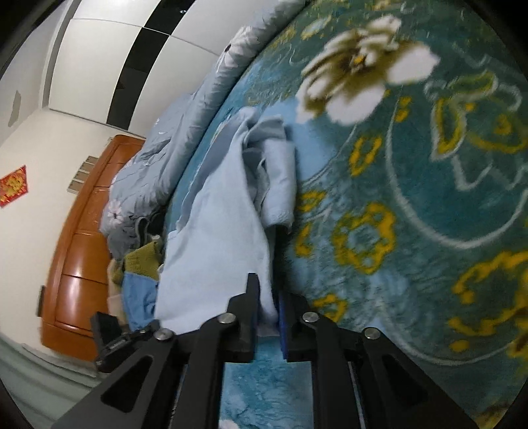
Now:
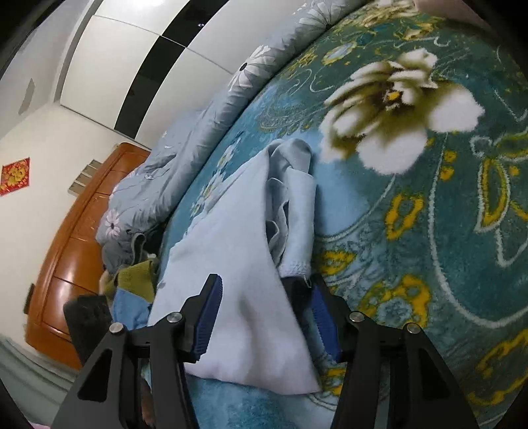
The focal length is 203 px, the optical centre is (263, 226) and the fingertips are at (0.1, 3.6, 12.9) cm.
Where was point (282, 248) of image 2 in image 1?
[265, 202]
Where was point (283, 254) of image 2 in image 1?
[267, 207]
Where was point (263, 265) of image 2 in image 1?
[251, 225]
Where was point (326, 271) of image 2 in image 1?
[302, 209]
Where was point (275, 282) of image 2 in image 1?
[260, 236]
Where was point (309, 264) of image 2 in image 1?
[291, 212]
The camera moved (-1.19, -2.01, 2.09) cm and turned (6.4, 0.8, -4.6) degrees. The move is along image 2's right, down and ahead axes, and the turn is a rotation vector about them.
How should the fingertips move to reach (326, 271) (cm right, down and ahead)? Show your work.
Same point in image 1: (302, 209)
Lens distortion: too large to triangulate
Depth by eye ≈ 11.6 cm
Right of the camera ≈ 3.8 cm
Down from the camera ≈ 2.7 cm
From the fingertips = (right, down, depth) - fingertips = (3.8, 2.7, 11.6) - (0.1, 3.6, 12.9) = (3.7, -0.9, -1.3) cm
Is that point where the fingertips would close? maybe
